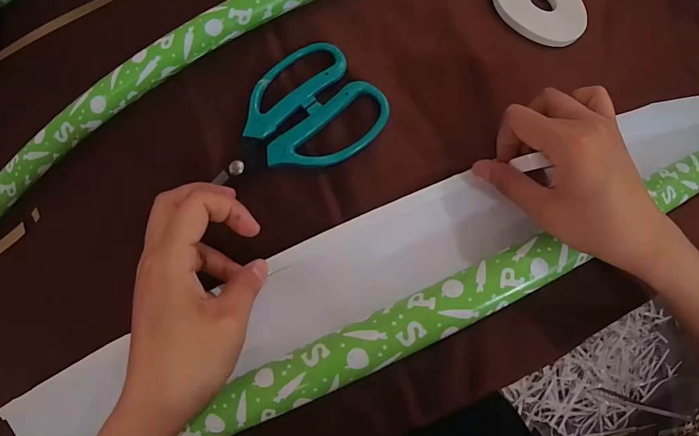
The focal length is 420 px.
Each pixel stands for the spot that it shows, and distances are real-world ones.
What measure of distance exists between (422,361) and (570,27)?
285mm

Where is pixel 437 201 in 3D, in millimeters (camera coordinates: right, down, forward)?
(56, -11, 259)

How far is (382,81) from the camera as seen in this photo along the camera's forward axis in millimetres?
276

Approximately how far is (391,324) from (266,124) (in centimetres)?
14.8

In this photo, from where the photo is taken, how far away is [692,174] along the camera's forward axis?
23.9cm

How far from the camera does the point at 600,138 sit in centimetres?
19.3

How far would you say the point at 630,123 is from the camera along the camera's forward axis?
0.27 m

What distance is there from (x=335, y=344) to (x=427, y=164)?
0.428 feet

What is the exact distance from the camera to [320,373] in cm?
21.9

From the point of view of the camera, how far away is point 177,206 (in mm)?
203

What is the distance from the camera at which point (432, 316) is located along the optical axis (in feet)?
0.73

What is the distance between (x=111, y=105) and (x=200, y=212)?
12.8 centimetres

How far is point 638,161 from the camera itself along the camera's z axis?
0.27m

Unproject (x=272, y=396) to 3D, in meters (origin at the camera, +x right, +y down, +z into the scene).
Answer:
(-0.045, 0.099, 0.216)

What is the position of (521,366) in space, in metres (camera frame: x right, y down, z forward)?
(0.117, 0.100, 0.254)

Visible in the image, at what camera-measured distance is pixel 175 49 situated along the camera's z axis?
0.25 m
